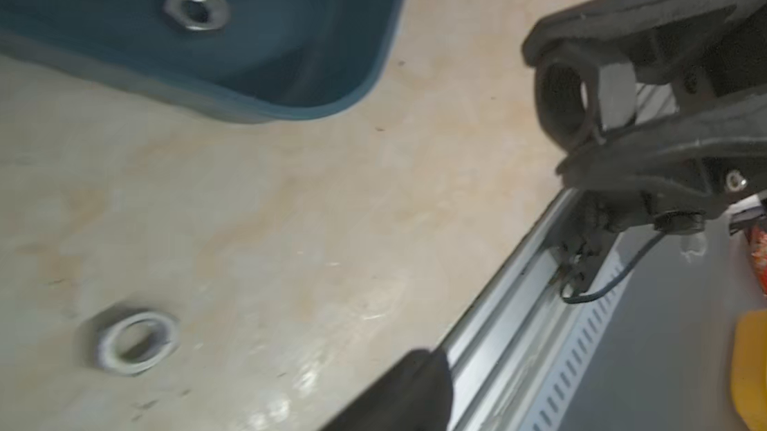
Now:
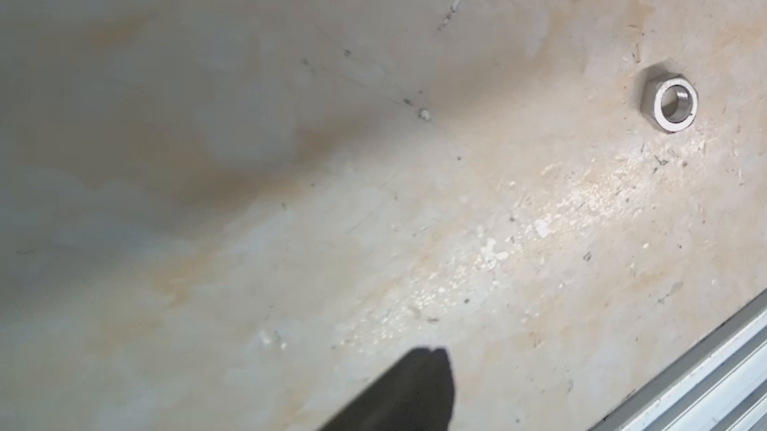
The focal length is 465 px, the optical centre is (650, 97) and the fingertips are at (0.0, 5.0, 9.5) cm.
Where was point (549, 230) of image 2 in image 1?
out of view
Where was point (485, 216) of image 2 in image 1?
out of view
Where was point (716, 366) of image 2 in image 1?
out of view
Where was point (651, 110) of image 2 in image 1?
[102, 362]
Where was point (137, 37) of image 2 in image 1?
out of view
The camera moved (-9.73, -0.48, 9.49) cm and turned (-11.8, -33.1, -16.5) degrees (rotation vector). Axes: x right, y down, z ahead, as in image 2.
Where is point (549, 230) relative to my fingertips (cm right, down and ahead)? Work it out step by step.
In image 1: out of view, so can't triangulate
Estimated depth ≈ 20.2 cm
Right of the camera ≈ -4.4 cm
Down from the camera ≈ 5.4 cm
Offset = (right, down, depth) - fingertips = (-4.4, 5.4, 20.2) - (0.0, 5.0, 9.5) = (-4.4, 0.4, 10.7) cm
Between the fingers? no
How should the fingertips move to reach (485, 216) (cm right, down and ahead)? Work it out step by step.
In image 1: out of view, so can't triangulate
Estimated depth ≈ 18.9 cm
Right of the camera ≈ -6.7 cm
Down from the camera ≈ 4.5 cm
Offset = (right, down, depth) - fingertips = (-6.7, 4.5, 18.9) - (0.0, 5.0, 9.5) = (-6.7, -0.5, 9.4) cm
Between the fingers? no
